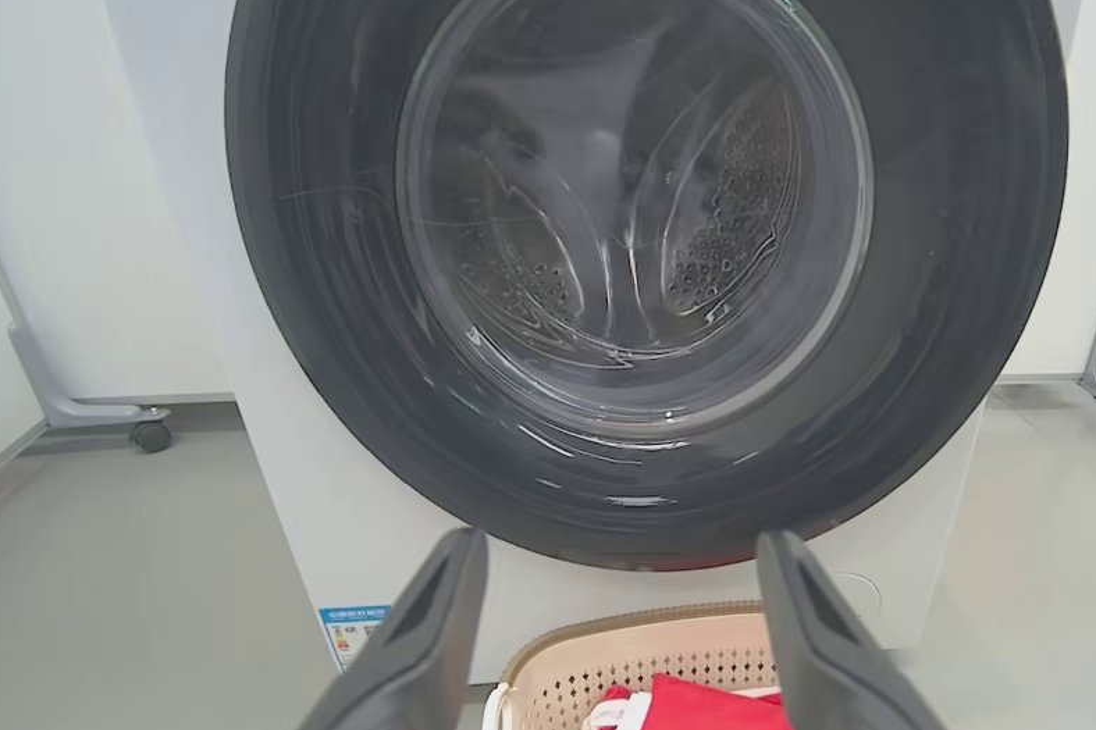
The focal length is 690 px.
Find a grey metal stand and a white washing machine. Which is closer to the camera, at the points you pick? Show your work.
Grey metal stand: at (70, 413), depth ≈ 108.3 cm
White washing machine: at (619, 198), depth ≈ 47.7 cm
Compare the depths: 47.7 < 108.3
Closer: white washing machine
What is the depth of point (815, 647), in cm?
7.7
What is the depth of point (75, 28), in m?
0.802
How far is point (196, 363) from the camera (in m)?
1.067
